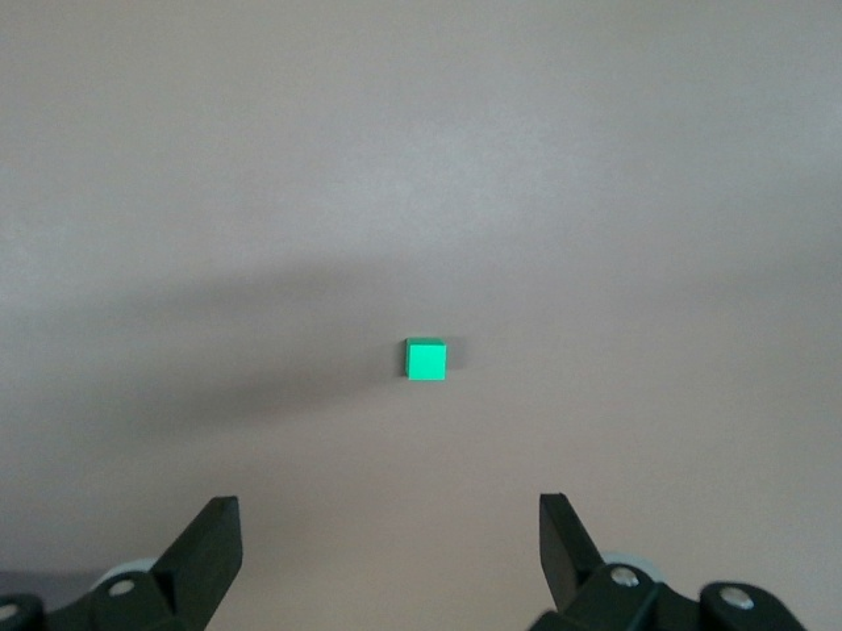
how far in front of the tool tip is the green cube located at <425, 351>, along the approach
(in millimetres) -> 333 millimetres
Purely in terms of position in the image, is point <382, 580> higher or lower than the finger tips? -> Lower
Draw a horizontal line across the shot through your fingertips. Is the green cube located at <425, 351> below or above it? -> Above
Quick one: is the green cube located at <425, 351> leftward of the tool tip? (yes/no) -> No
